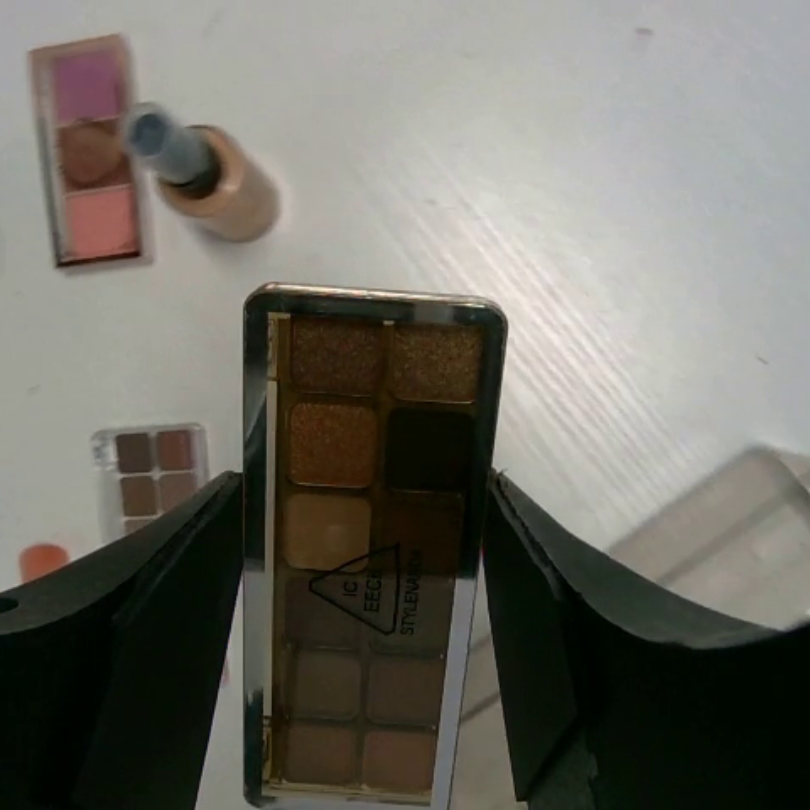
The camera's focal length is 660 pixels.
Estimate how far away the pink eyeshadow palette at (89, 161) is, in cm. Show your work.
Physical size ≈ 10.6 cm
Edge pixels: (77, 43), (100, 264)
Apparent size = √((100 - 77)² + (264 - 43)²) = 222 px
Depth = focal length · physical size / apparent size = 660 · 10.6 / 222 = 31.5 cm
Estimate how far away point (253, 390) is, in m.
0.14
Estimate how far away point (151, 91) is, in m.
0.31
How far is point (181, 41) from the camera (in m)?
0.31
